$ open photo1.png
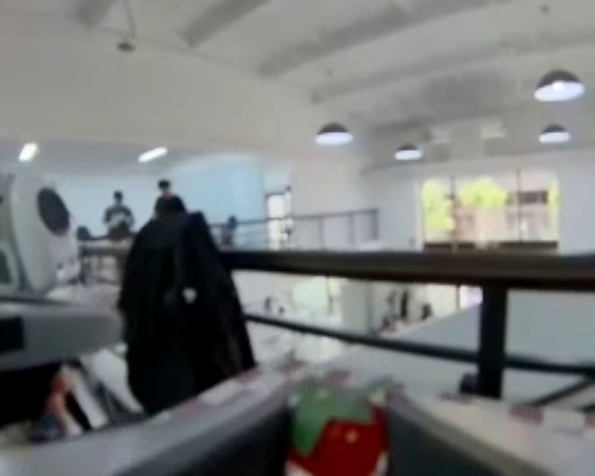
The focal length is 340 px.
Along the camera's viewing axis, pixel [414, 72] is 5.18 m out.
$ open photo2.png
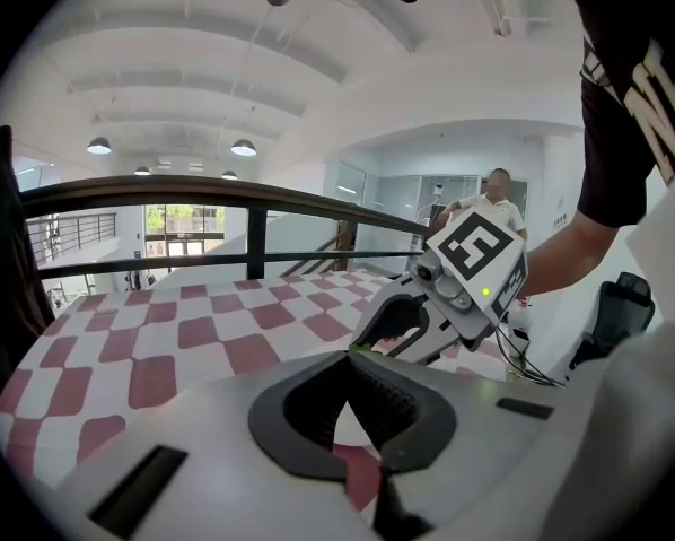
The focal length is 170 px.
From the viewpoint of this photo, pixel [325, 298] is 0.44 m away.
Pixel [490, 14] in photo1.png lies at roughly 3.48 m from the camera.
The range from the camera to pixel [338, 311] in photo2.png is 0.38 m.
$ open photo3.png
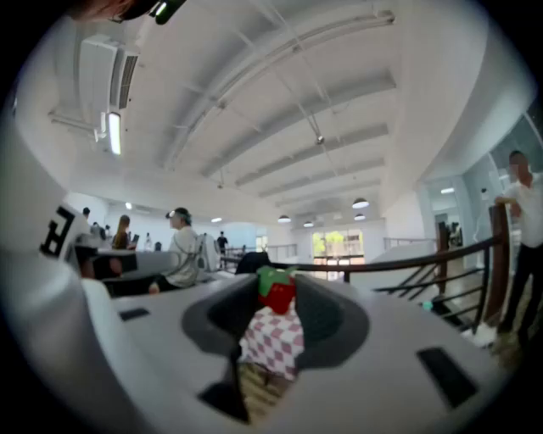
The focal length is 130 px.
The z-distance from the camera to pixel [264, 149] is 3.41 m.
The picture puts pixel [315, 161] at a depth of 3.95 m.
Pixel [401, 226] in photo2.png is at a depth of 1.06 m.
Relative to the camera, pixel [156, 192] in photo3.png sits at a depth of 3.09 m.
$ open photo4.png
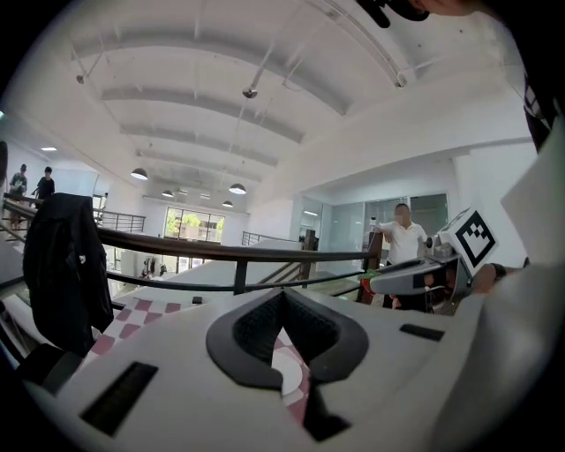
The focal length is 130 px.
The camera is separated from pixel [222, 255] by 0.64 m.
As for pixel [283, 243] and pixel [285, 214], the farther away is pixel [285, 214].
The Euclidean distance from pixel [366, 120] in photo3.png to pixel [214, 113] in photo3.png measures 3.26 m.
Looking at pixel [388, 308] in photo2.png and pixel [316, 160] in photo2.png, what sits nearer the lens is pixel [388, 308] in photo2.png.
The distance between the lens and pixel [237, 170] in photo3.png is 4.44 m.
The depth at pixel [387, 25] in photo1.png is 4.06 m.
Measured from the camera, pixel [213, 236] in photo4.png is 5.97 m away.
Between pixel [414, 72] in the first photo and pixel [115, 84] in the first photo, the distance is 4.56 m.
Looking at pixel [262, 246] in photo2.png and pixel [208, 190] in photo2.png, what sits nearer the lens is pixel [208, 190] in photo2.png.
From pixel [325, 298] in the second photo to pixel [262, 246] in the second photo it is 0.29 m.
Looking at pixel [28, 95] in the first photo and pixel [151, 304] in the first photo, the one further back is pixel [28, 95] in the first photo.
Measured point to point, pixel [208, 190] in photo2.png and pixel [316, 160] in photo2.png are 3.52 m apart.
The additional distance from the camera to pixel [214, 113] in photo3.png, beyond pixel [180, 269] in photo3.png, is 0.81 m.
